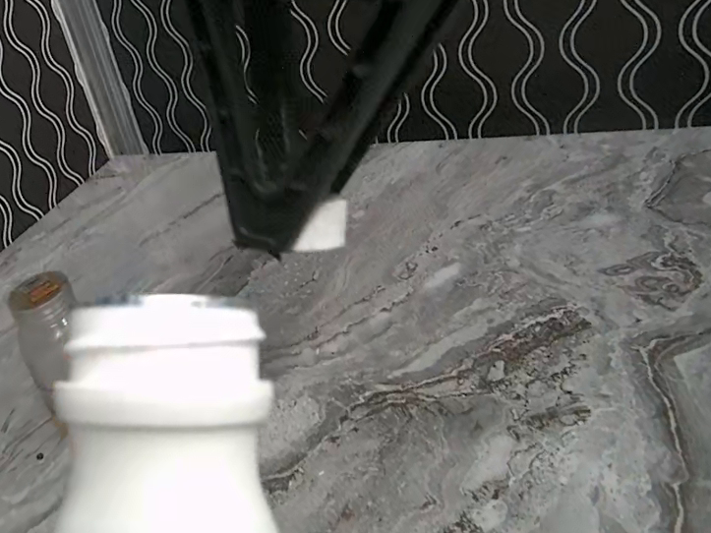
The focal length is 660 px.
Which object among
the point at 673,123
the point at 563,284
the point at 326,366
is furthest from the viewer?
the point at 673,123

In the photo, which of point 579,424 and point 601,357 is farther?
point 601,357

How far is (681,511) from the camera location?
0.329 m

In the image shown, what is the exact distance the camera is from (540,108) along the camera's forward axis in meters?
0.678

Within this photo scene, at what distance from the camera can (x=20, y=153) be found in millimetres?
709

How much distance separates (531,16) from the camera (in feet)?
2.067

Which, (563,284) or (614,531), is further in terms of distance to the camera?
(563,284)

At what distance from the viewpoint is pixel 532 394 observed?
39.2 centimetres

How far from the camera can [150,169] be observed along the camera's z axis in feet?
2.460

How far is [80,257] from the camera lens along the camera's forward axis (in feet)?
2.001

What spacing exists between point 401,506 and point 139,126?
26.00 inches

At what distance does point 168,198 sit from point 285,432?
0.363 meters

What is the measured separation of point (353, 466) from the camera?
1.194 feet

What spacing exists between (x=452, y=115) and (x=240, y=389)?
656 mm

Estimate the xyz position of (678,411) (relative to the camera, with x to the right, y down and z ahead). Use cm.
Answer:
(14.5, 6.5, 37.2)

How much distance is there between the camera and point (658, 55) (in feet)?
2.041

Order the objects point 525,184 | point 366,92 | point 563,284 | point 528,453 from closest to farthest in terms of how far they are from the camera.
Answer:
point 366,92 < point 528,453 < point 563,284 < point 525,184

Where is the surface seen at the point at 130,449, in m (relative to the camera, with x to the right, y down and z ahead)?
(-0.026, 0.020, 0.072)

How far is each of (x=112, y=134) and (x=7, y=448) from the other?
529 millimetres

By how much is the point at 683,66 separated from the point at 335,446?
1.429ft

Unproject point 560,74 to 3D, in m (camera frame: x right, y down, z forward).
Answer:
(0.168, -0.160, 0.655)

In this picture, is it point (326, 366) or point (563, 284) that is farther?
point (563, 284)

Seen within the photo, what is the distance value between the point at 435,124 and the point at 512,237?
0.777ft
